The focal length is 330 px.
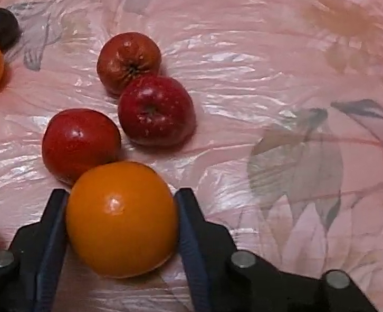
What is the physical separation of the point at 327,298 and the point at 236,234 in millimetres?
53

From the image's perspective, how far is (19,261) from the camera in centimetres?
7.4

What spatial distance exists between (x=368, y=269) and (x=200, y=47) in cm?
13.6

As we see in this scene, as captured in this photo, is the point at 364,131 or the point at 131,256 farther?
the point at 364,131

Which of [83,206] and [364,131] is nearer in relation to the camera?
[83,206]

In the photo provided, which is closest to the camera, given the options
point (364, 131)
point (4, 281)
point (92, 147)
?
point (4, 281)

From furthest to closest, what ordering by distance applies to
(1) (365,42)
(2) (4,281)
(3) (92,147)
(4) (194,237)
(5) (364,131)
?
(1) (365,42), (5) (364,131), (3) (92,147), (4) (194,237), (2) (4,281)

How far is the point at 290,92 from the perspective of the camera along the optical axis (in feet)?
0.504

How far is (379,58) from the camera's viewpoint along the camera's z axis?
0.562 ft

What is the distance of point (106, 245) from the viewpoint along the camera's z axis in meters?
0.094

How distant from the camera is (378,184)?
5.31 inches

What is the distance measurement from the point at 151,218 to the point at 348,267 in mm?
82

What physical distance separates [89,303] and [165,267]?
0.030m

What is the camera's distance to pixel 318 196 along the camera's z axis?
12.8 centimetres

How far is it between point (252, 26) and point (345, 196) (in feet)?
0.352

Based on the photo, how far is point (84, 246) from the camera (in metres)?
0.097

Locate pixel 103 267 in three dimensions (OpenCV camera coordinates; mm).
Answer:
(-27, 36, 98)

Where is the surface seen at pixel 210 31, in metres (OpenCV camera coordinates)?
(0.013, -0.069, 0.173)

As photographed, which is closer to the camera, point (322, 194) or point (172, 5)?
point (322, 194)

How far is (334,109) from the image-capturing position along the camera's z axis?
0.493 ft

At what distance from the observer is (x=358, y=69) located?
165 millimetres

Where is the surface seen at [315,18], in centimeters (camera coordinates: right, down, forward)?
(8.2, -8.2, 18.2)

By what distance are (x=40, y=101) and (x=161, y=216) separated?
0.323 feet
